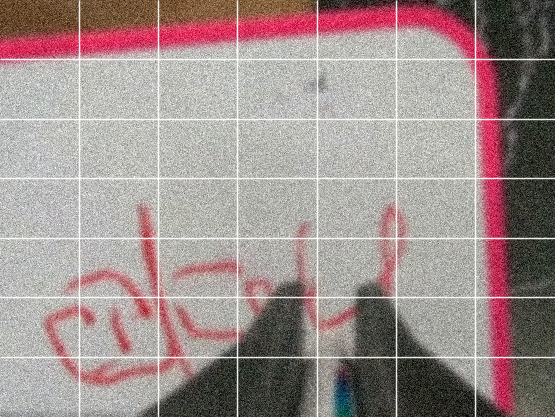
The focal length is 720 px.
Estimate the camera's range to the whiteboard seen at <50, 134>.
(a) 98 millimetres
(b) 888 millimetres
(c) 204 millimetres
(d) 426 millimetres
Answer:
(c) 204 millimetres
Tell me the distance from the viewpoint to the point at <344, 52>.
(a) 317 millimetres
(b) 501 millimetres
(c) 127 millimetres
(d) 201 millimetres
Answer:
(d) 201 millimetres
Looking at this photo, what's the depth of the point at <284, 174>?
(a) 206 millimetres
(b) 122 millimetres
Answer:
(a) 206 millimetres
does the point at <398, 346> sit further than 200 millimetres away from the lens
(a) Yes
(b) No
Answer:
(b) No
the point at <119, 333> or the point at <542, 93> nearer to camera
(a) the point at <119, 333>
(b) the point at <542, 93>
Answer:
(a) the point at <119, 333>
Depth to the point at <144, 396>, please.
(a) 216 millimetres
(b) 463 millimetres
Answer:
(a) 216 millimetres
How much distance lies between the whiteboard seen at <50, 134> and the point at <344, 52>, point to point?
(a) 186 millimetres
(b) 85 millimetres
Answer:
(b) 85 millimetres
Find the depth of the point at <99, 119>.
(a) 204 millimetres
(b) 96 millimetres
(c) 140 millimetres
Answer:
(a) 204 millimetres
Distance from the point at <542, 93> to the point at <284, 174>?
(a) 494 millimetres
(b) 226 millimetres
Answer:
(b) 226 millimetres
